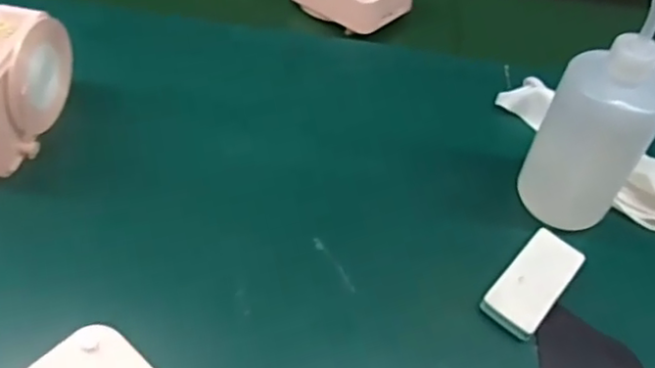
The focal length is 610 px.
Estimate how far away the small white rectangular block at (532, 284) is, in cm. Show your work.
Edges: (562, 239), (501, 326)
Actual size ≈ 8.2 cm
Size in the image = sqrt((562 - 501)^2 + (326 - 239)^2) = 106 px
Depth = focal length * actual size / size in the image = 610 * 8.2 / 106 = 47.2 cm
